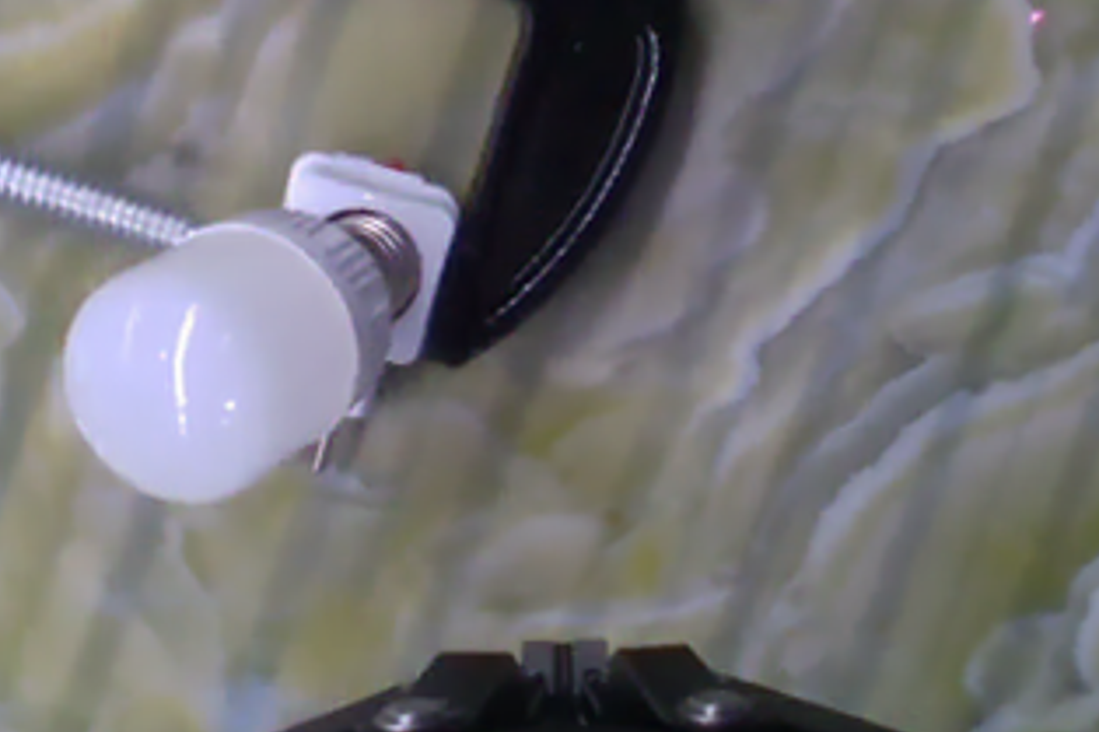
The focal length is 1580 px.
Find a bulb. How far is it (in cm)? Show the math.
Pixel: (229, 337)
Endpoints: (86, 433), (379, 275)
Apparent span = sqrt((379 - 86)^2 + (433 - 275)^2) = 333 px
Physical span ≈ 6.6 cm
Depth = focal length * physical span / apparent span = 1580 * 6.6 / 333 = 31.3 cm
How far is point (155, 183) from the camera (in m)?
0.401
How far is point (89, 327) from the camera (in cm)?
29.6
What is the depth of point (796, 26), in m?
0.421
